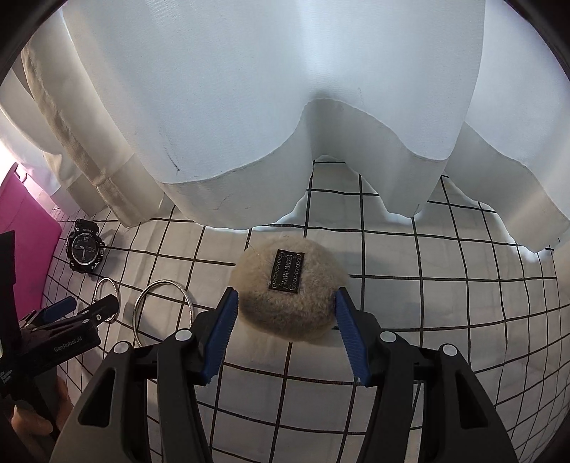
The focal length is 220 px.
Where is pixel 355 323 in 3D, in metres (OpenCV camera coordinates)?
(0.030, 0.035, 0.086)

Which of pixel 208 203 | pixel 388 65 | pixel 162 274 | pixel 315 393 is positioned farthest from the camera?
pixel 162 274

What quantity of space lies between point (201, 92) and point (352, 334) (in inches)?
4.99

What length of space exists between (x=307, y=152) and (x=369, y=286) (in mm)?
115

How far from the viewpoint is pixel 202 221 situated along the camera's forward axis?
18.3 centimetres

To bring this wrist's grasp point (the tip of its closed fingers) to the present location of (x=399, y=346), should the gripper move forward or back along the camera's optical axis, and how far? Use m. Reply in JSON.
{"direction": "back", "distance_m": 0.062}

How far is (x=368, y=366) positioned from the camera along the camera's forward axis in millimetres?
65

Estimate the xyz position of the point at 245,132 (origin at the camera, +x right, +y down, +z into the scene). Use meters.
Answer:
(-0.021, -0.058, 0.106)

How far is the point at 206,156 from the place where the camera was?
0.368 feet

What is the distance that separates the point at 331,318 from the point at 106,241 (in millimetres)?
280

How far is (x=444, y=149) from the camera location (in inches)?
3.88

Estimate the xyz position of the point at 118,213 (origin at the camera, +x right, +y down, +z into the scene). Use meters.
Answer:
(-0.187, -0.031, 0.194)

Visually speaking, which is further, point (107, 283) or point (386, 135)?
point (107, 283)

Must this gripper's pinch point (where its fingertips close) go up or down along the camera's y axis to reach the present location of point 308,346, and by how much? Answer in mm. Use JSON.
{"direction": "down", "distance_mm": 34}

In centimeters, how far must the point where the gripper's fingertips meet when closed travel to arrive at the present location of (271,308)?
1.7

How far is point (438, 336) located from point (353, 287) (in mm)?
77

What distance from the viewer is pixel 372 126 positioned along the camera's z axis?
0.14m

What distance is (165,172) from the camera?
0.397ft

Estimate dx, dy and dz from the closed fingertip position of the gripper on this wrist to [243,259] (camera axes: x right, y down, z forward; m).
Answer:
(-0.027, -0.025, 0.005)

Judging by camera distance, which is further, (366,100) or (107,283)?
(107,283)

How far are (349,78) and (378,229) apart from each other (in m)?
0.12

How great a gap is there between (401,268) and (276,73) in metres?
0.15

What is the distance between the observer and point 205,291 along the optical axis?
0.17 m

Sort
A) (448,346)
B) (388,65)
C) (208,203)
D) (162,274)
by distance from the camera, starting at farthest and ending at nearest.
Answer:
(162,274) > (208,203) > (388,65) > (448,346)

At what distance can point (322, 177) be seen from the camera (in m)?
0.20

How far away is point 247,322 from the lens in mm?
124
